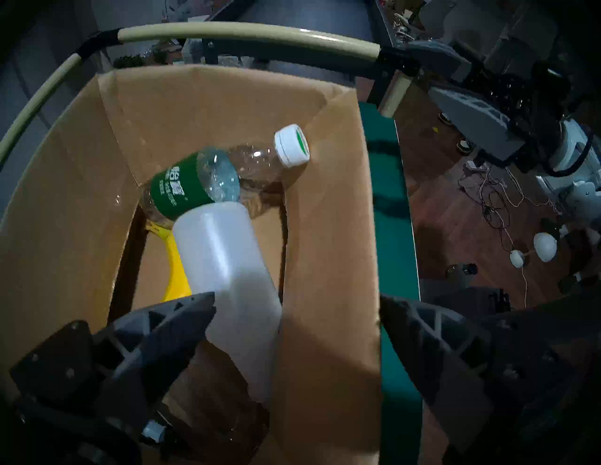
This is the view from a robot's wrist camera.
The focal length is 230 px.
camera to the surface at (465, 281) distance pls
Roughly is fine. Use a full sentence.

The surface at (465, 281) is at a depth of 100 cm.

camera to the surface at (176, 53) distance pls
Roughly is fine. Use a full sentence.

The surface at (176, 53) is at a depth of 186 cm.

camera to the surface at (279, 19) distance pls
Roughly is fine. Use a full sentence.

The surface at (279, 19) is at a depth of 45 cm.

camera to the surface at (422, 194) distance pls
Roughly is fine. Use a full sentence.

The surface at (422, 194) is at a depth of 135 cm.

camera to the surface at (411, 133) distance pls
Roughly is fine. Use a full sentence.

The surface at (411, 133) is at a depth of 164 cm.

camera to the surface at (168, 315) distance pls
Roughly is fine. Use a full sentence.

The surface at (168, 315) is at a depth of 8 cm.

